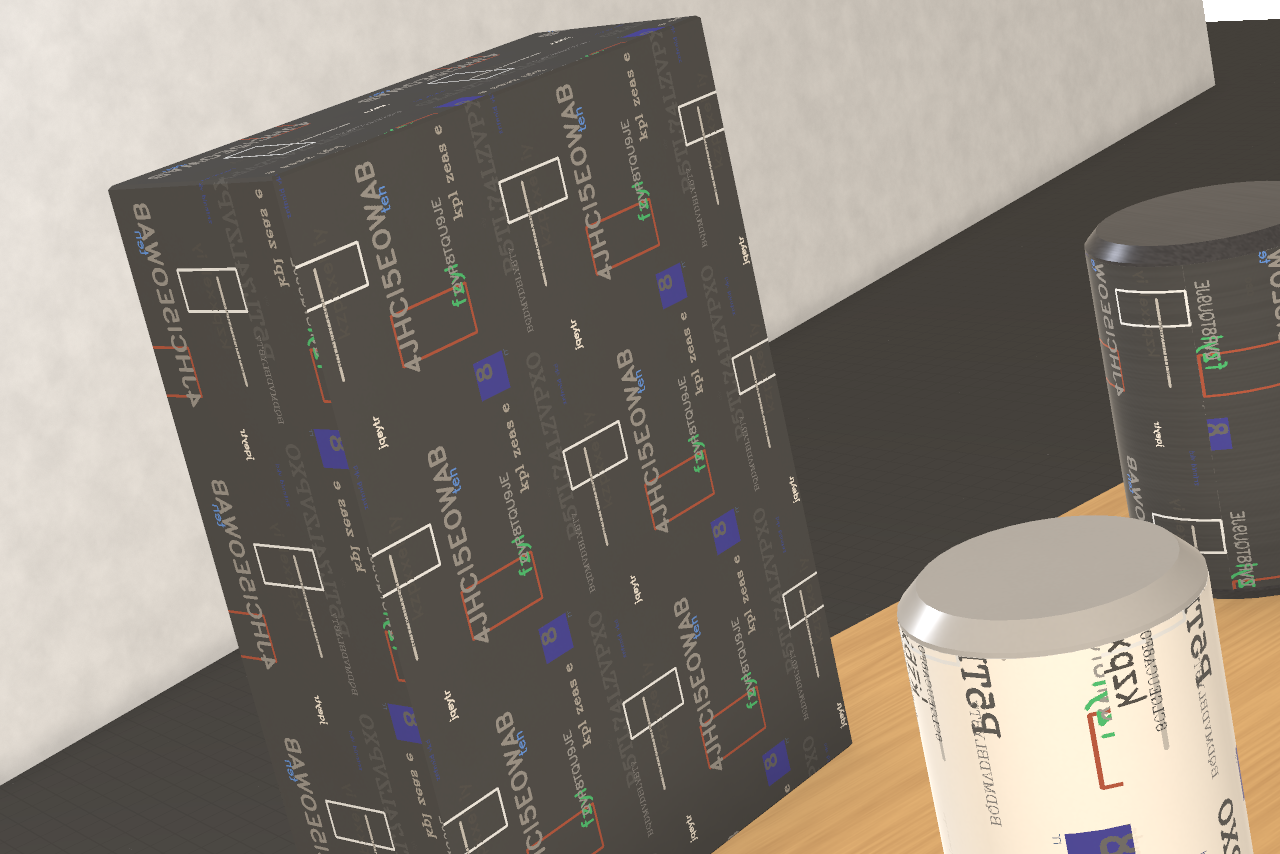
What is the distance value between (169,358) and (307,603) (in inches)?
2.58

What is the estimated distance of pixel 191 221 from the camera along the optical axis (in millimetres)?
535

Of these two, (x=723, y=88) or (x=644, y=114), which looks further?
(x=723, y=88)

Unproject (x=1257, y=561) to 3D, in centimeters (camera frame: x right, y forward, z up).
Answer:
(18.1, 70.1, -3.9)

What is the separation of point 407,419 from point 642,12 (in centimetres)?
353.7

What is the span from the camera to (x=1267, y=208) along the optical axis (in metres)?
0.70

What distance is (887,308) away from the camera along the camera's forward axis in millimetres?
4343

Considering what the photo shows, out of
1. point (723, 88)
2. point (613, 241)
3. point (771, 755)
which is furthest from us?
point (723, 88)

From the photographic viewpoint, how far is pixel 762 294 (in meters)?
4.28

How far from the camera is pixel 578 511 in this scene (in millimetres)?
586

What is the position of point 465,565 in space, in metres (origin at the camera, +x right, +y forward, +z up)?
(-0.041, 0.558, -0.032)

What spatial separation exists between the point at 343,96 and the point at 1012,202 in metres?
1.86

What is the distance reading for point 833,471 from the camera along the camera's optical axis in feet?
11.61

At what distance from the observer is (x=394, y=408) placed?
540 millimetres

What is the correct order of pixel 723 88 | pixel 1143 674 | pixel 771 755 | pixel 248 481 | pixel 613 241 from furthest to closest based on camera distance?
1. pixel 723 88
2. pixel 771 755
3. pixel 613 241
4. pixel 248 481
5. pixel 1143 674

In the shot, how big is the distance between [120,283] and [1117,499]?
2544 millimetres

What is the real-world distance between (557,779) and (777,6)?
150.29 inches

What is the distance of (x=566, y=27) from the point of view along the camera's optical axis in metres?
3.87

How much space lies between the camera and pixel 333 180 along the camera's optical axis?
1.721 feet

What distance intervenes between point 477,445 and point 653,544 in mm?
68

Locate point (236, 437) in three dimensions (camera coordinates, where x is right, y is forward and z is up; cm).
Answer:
(-9.3, 55.3, -0.2)

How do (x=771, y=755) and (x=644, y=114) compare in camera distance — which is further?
(x=771, y=755)
